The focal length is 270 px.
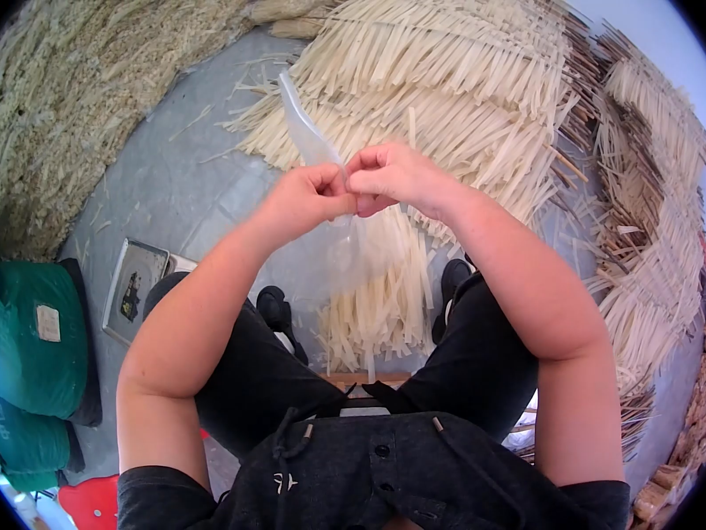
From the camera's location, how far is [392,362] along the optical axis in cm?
71.5

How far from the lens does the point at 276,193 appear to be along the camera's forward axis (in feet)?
0.840

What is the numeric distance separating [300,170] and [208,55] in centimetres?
147.5

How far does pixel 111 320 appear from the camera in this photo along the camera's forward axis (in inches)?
23.80

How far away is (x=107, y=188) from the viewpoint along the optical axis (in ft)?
2.693

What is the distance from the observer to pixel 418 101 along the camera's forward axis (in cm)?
73.6

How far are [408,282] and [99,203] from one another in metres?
1.359

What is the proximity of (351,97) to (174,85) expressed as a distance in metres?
0.994

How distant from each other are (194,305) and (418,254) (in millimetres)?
634

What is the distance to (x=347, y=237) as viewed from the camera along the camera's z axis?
0.734 meters

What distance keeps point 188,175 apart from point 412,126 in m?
0.813

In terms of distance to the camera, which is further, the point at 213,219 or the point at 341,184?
the point at 213,219

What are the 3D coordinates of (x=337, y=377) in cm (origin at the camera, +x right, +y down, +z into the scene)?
(-4.0, 29.6, 66.8)

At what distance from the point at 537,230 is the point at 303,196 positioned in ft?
2.922

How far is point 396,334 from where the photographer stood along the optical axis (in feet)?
2.304

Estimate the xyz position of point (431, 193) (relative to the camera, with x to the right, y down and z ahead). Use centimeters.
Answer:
(7.2, -6.5, 23.4)

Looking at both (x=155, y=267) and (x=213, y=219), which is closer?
(x=155, y=267)

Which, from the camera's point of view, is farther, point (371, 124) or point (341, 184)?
point (371, 124)

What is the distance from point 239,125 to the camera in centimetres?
88.0

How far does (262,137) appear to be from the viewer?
2.745 feet

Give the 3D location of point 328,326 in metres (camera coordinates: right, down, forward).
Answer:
(-0.065, 0.163, 0.708)
